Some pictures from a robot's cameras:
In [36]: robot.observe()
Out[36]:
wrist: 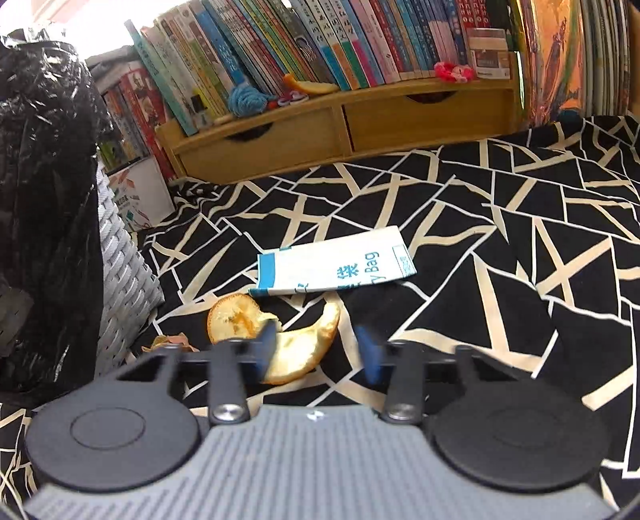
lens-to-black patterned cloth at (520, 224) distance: 0.196 m
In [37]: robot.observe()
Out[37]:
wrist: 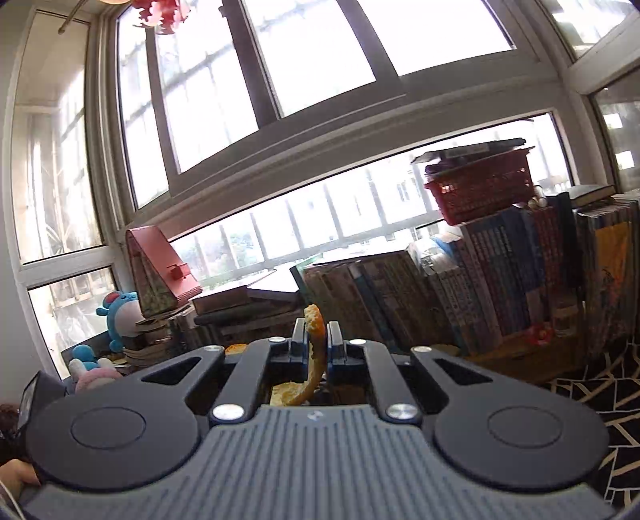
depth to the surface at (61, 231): 0.752 m
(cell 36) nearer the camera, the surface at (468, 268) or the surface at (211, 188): the surface at (468, 268)
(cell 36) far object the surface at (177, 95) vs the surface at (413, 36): the surface at (177, 95)
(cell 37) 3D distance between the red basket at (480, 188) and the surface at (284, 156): 0.433 m
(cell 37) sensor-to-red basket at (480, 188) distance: 0.449 m
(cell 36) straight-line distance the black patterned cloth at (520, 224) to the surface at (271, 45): 0.375 m
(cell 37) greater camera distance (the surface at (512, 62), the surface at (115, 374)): the surface at (115, 374)
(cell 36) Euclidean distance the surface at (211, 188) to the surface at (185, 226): 0.075 m
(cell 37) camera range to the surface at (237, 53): 0.660 m
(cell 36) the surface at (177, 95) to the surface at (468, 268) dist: 0.439 m
